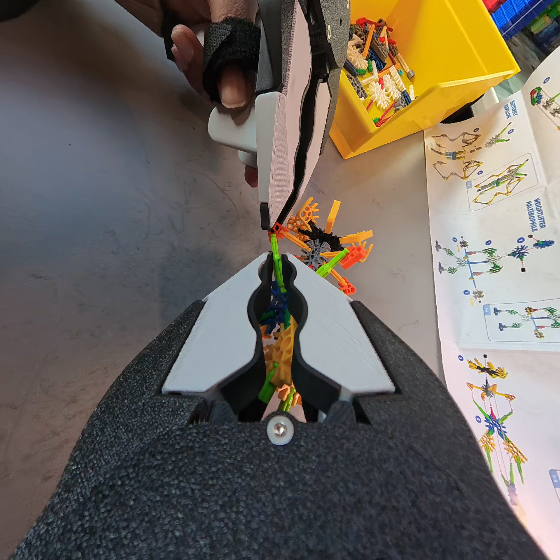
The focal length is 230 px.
pixel 161,51 depth estimate: 0.199 meters.
distance camera to pixel 32,235: 0.133 meters.
farther from viewpoint pixel 368,196 vs pixel 248,292: Pixel 368,196.
